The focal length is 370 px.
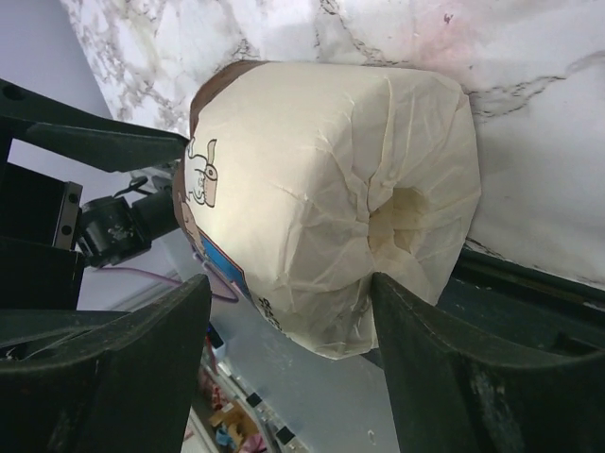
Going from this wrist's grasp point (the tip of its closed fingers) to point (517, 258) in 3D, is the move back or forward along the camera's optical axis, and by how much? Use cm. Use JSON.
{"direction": "forward", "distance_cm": 2.0}

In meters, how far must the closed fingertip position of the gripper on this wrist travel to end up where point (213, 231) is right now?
0.036

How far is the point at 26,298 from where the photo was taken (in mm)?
189

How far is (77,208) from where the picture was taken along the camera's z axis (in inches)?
8.81

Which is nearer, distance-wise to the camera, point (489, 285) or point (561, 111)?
point (561, 111)

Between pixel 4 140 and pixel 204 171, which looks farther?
pixel 4 140

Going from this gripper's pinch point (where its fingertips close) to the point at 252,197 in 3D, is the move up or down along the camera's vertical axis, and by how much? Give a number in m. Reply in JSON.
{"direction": "up", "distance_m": 0.030}

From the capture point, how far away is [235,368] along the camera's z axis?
2.751 feet

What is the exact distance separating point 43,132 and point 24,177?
48mm

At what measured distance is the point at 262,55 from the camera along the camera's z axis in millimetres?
247

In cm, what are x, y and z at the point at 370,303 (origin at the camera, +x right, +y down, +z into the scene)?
(2.5, 2.9, 14.3)

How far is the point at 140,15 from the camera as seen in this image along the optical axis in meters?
0.374

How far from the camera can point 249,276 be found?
0.441ft

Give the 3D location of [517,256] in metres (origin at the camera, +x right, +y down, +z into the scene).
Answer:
(0.097, 0.013, 0.169)

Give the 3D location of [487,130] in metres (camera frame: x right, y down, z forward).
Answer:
(0.076, -0.041, 0.153)

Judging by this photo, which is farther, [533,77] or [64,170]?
[64,170]

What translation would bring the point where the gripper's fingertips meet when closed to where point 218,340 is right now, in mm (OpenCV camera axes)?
(-178, 219, 642)

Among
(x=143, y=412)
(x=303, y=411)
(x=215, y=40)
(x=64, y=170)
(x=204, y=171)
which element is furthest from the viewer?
(x=64, y=170)

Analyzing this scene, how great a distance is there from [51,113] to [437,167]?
0.573 ft

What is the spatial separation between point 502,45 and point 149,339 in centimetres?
15.0

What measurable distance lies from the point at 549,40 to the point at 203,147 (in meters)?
0.129

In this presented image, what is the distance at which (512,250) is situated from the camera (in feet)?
0.555

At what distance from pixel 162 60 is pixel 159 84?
1.75 inches

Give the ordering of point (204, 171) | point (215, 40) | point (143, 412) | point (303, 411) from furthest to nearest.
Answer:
point (303, 411) → point (215, 40) → point (204, 171) → point (143, 412)

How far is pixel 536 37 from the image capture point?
0.125 metres

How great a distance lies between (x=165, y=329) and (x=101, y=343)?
22mm

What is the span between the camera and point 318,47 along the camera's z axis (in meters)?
0.205
